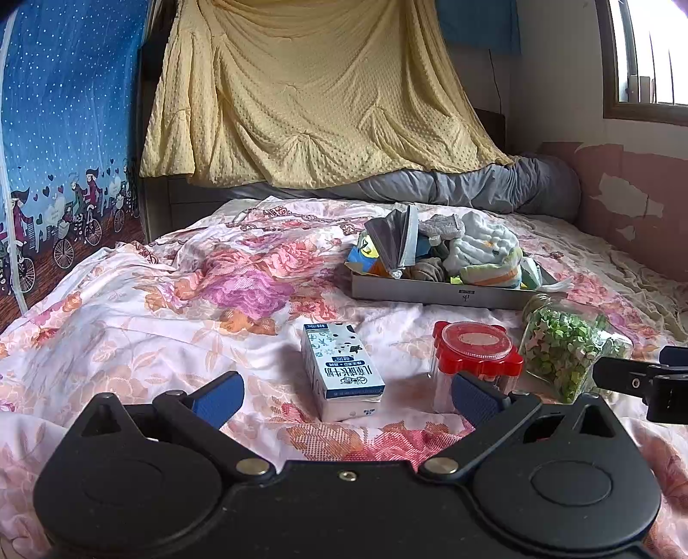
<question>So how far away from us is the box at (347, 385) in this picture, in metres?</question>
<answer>0.260 m</answer>
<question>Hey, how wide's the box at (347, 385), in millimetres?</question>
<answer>59 mm</answer>
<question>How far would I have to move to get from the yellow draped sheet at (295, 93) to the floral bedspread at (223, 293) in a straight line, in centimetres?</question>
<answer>128.4 cm</answer>
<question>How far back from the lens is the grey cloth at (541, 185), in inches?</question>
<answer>46.2 in</answer>
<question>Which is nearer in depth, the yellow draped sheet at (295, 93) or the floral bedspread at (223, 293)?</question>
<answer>the floral bedspread</answer>
